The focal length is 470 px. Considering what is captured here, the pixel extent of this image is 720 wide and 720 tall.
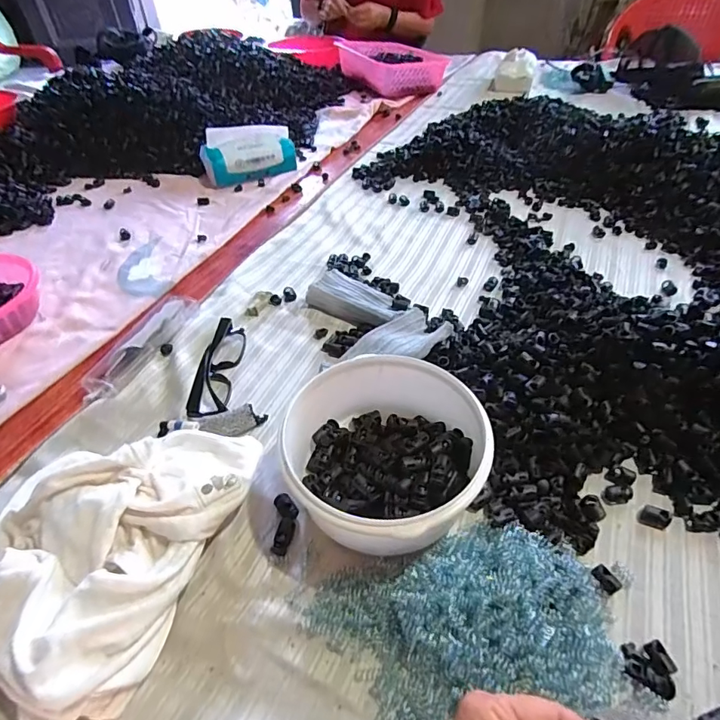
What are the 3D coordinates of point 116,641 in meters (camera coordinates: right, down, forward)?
(-0.154, 0.178, 0.297)

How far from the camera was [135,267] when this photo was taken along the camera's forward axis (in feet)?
2.27

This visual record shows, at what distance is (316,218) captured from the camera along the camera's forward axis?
768mm

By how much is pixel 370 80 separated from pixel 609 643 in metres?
1.31

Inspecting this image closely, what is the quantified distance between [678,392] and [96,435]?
21.72 inches

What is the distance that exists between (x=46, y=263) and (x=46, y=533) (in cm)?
52.7

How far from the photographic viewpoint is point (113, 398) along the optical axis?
0.49m

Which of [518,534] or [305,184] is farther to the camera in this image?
[305,184]

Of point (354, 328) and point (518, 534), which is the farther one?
point (354, 328)

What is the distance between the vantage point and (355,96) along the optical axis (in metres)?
1.24

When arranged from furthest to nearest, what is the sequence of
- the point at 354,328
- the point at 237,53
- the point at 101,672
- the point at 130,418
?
the point at 237,53 > the point at 354,328 > the point at 130,418 > the point at 101,672

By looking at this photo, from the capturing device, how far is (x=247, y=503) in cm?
40.8

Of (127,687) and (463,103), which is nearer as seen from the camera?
(127,687)

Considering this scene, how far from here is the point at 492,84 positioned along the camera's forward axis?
1.24 meters

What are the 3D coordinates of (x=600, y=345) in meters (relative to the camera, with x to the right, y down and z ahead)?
(0.231, -0.014, 0.450)

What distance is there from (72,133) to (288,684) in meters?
1.13

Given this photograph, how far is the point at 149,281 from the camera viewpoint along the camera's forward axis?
0.66 meters

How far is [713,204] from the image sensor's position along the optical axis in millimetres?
646

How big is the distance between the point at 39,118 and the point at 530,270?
1.10 m

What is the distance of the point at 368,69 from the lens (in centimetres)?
124.4

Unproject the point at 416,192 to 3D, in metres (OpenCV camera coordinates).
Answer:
(0.097, -0.289, 0.807)

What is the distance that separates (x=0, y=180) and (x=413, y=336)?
91.7 centimetres

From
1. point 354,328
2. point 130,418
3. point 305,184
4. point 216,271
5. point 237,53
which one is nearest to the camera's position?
point 130,418
